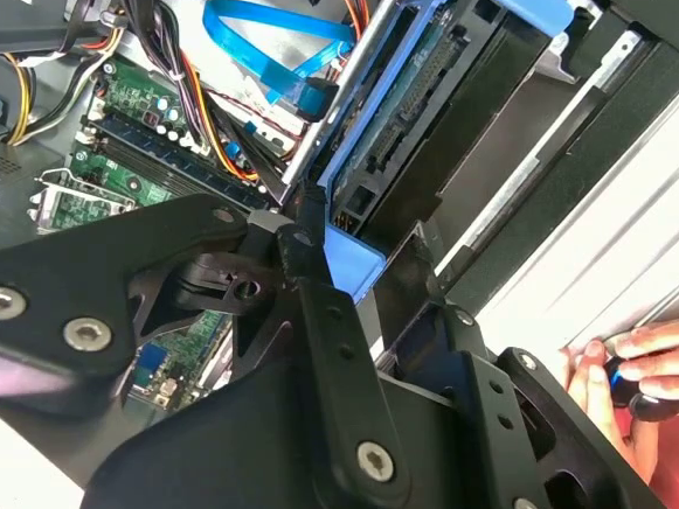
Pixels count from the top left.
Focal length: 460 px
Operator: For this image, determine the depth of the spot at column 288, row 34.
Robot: approx. 32.1 cm
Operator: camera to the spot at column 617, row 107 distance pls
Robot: approx. 16.6 cm
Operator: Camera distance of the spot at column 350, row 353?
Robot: approx. 8.3 cm
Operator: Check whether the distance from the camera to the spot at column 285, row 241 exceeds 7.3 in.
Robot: nope
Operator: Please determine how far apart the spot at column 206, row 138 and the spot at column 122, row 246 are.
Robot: approx. 23.2 cm
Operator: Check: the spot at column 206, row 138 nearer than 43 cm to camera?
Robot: yep
